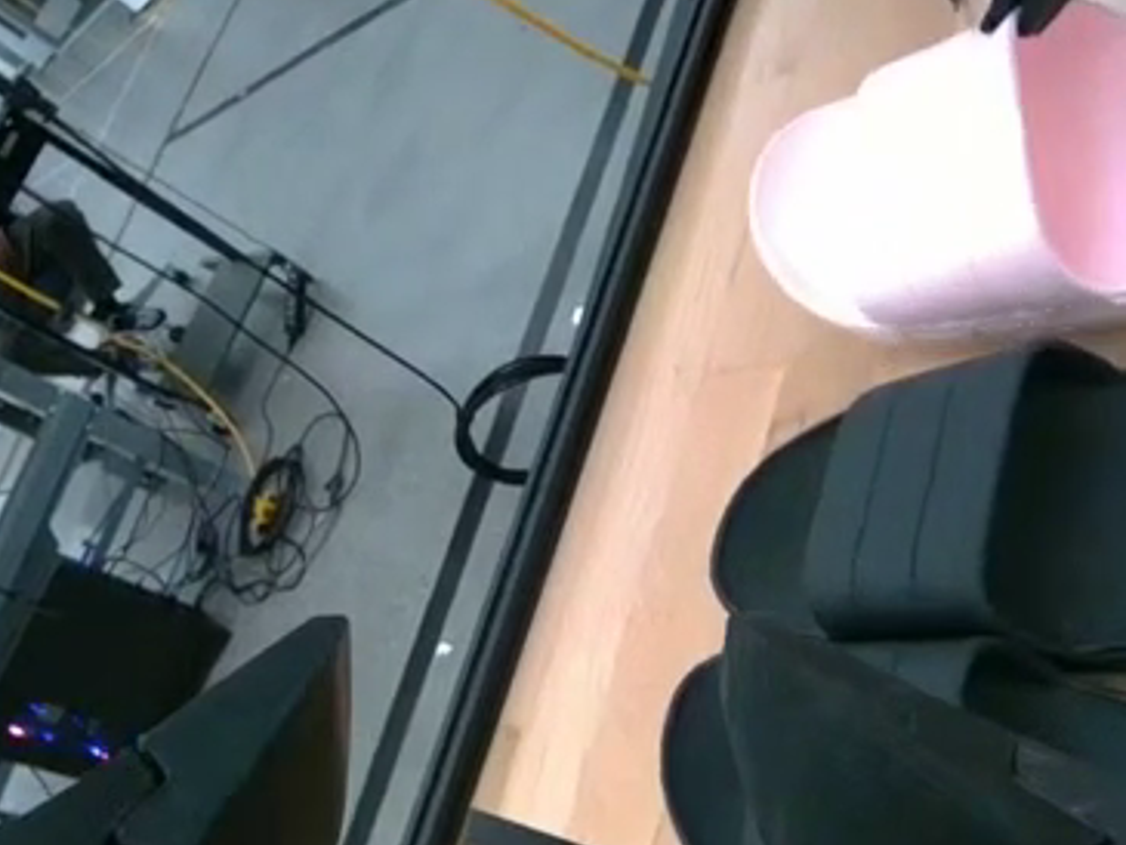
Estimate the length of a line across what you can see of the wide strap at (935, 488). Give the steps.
True size ≈ 8.8 cm
Edges: (870, 635), (994, 356)
Size in the image = √((994 − 870)² + (635 − 356)²) = 305 px
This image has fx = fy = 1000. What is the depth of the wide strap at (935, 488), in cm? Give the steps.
Depth = focal length × true size ÷ size in the image = 1000 × 8.8 ÷ 305 = 28.9 cm
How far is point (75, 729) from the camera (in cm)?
236.6
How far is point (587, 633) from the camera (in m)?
0.502
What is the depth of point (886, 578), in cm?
29.1
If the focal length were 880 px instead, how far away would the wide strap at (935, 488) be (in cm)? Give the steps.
Depth = focal length × true size ÷ size in the image = 880 × 8.8 ÷ 305 = 25.4 cm
